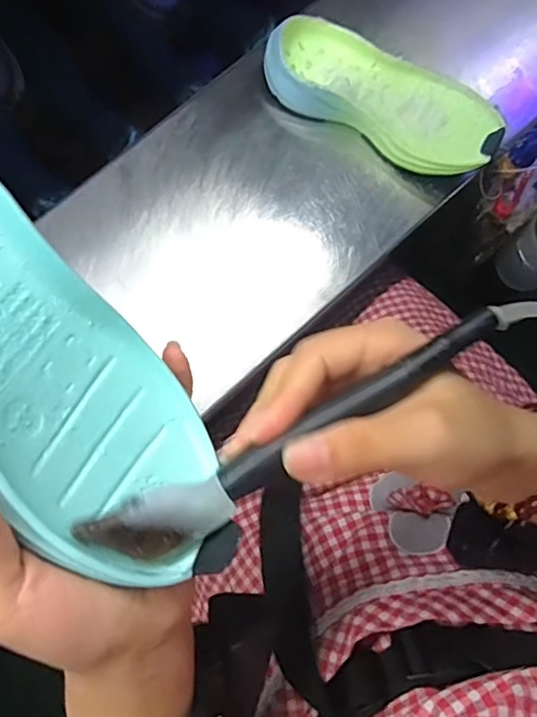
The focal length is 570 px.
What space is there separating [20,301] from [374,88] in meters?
0.45

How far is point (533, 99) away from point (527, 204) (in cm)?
10.2

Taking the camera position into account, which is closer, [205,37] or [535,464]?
[535,464]

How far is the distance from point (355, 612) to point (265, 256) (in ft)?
1.02

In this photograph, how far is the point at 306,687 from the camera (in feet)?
1.12

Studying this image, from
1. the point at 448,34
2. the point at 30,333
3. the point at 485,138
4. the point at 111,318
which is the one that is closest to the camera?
the point at 30,333

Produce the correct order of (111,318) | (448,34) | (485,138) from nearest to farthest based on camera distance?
(111,318) < (485,138) < (448,34)

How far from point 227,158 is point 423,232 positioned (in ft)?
1.06

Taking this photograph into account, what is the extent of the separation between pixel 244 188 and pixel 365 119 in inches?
4.98

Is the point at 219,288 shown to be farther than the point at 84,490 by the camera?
Yes

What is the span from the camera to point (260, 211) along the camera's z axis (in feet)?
1.76

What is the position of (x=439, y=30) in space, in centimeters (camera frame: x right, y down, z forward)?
(17.7, -33.9, 58.9)

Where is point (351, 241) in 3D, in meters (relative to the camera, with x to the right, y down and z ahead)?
(0.078, -0.109, 0.533)

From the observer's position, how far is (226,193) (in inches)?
21.04

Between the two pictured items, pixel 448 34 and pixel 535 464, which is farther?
pixel 448 34

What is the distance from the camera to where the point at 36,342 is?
0.683ft

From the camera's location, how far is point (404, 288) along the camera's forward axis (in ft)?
2.00

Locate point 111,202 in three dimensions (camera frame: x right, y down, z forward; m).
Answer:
(-0.145, -0.145, 0.529)

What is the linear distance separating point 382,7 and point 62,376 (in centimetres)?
55.4

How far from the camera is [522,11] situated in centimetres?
61.3

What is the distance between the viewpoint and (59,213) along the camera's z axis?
0.53 meters

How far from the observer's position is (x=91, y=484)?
0.700ft

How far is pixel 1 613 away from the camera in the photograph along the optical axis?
0.18m
